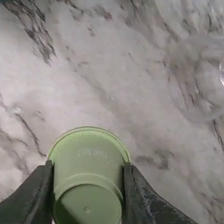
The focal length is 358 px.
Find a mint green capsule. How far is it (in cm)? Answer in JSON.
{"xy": [89, 191], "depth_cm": 11.9}
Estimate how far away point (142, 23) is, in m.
0.312
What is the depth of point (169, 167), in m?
0.280
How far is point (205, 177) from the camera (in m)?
0.289
